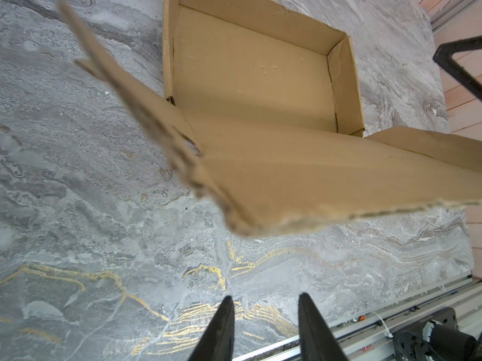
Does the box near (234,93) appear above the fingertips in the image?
yes
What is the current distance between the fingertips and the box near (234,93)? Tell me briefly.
roughly 10.6 inches
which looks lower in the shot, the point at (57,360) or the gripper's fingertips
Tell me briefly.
In the shot, the point at (57,360) appears lower than the gripper's fingertips.
